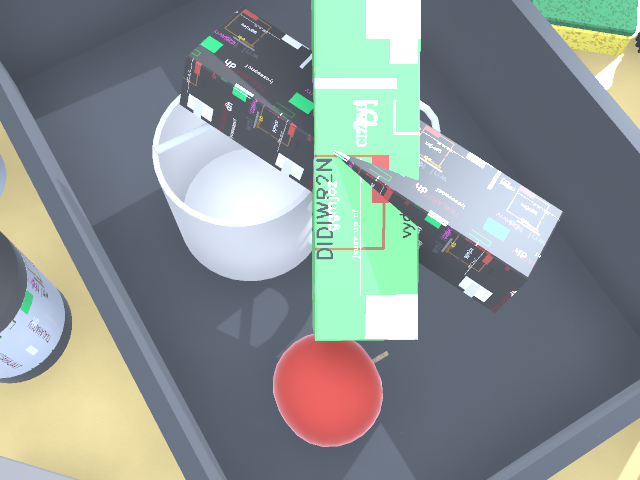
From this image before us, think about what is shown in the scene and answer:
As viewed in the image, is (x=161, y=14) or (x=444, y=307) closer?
(x=444, y=307)

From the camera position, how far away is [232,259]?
0.440 m

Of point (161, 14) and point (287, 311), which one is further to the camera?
point (161, 14)

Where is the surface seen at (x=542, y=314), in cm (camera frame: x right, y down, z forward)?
(13.1, 4.4, 46.7)

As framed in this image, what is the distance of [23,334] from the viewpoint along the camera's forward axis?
40.5 centimetres

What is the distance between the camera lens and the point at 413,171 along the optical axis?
1.191 ft

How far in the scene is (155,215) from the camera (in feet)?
1.604

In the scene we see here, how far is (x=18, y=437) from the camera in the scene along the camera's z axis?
1.453ft

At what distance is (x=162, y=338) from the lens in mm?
461

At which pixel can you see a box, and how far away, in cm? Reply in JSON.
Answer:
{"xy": [449, 192], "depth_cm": 36.4}

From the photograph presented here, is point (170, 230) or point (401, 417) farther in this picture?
point (170, 230)

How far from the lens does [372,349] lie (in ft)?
1.505

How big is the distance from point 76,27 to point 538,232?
1.057 ft

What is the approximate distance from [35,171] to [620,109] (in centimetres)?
28.0

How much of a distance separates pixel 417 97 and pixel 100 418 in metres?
0.251

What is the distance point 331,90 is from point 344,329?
0.110m

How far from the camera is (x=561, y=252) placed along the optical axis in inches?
18.94

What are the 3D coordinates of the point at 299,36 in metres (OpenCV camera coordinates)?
(-0.014, -0.138, 0.537)
